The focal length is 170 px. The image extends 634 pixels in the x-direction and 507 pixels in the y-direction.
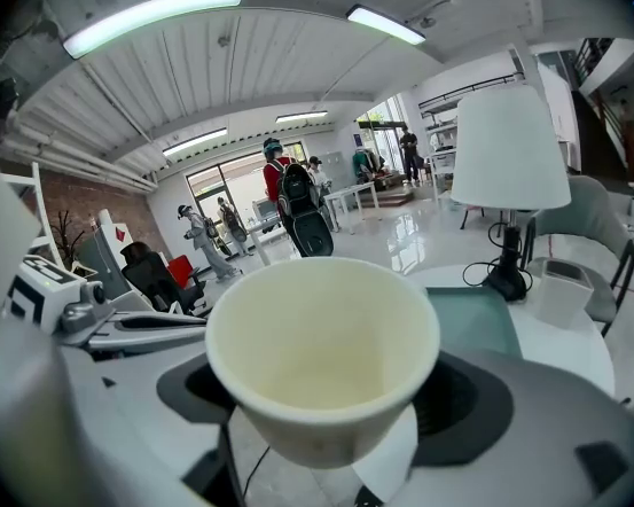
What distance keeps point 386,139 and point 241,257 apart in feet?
17.490

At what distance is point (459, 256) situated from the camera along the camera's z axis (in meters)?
1.399

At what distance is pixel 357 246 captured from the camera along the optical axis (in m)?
2.409

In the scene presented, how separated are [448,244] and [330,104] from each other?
12.621 ft

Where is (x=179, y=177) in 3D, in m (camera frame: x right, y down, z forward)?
(-3.439, -1.901, 3.490)

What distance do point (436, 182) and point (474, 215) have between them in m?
1.040

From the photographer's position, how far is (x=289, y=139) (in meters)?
4.189

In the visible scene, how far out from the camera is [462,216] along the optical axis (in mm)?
2034

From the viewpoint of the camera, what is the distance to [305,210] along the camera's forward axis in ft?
4.706

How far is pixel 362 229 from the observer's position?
2.938 m

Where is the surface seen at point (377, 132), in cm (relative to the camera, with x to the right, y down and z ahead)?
(181.5, -365.3, 444.8)

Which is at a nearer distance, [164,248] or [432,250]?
[432,250]

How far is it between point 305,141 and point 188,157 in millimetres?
3073

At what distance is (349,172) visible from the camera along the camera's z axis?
498.6cm

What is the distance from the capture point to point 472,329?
21.6 cm

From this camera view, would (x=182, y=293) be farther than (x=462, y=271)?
Yes

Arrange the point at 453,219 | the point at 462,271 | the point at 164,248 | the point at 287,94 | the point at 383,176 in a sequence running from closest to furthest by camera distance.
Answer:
the point at 462,271, the point at 453,219, the point at 287,94, the point at 164,248, the point at 383,176

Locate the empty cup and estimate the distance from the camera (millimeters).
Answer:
[323,345], 98 millimeters
